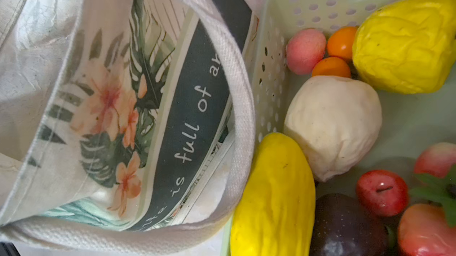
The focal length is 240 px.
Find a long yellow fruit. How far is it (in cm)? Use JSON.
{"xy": [274, 212], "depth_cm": 16.1}
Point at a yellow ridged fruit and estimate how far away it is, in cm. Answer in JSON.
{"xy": [406, 47], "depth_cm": 17.2}
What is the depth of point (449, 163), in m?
0.16
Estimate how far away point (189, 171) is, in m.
0.22
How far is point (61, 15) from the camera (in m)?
0.28
